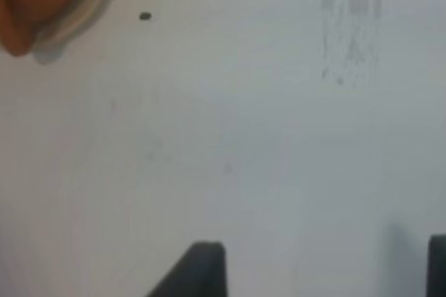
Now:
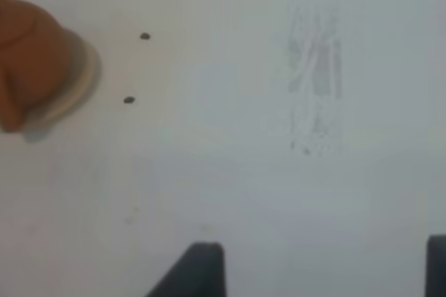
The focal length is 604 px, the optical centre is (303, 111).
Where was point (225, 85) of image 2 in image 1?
[251, 0]
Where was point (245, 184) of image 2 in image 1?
[272, 117]
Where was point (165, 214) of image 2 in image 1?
[187, 148]
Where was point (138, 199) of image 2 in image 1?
[158, 131]
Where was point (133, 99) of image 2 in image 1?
[149, 16]
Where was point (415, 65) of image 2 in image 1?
out of view
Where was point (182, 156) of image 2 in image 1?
[204, 83]
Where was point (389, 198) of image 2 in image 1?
[429, 137]
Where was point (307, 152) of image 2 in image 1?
[340, 82]
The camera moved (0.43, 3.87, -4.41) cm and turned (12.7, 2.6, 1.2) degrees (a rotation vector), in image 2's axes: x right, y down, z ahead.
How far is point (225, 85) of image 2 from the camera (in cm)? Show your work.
Match in image 1: (251, 0)
Lens distortion: small
With the camera's turn undone = (251, 0) rotated by (-12.7, -2.6, -1.2) degrees = (223, 136)
Shift in y = 136 - 85 = 51 px
Pixels from centre = 136 - 111 = 25 px
Depth = (focal length * move down - pixels from centre * move ahead) / shift = (604 * 3.87 - 25 * (-4.41)) / 51 = (2337.48 - (-110.25)) / 51 = 2447.73 / 51 = 48.0 cm
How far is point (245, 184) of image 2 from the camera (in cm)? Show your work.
Match in image 1: (272, 117)
Lens distortion: small
With the camera's turn undone = (272, 117) rotated by (-12.7, -2.6, -1.2) degrees = (245, 255)
Shift in y = 255 - 184 = 71 px
Pixels from centre = 255 - 111 = 144 px
Depth = (focal length * move down - pixels from centre * move ahead) / shift = (604 * 3.87 - 144 * (-4.41)) / 71 = (2337.48 - (-635.04)) / 71 = 2972.52 / 71 = 41.9 cm
